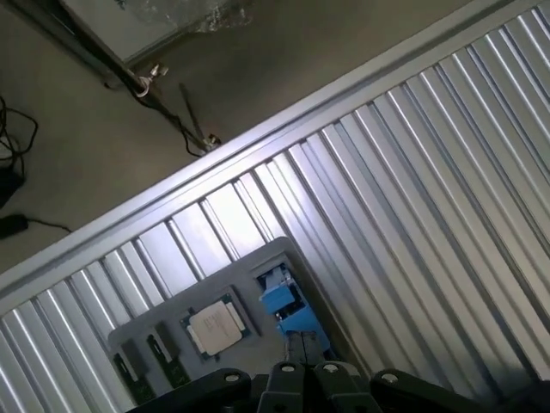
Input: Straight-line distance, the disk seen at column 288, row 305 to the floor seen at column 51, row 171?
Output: About 128 centimeters.
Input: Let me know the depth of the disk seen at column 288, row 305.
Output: About 18 centimeters.
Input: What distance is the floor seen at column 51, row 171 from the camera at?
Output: About 117 centimeters.
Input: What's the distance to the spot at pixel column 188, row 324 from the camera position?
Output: About 32 centimeters.
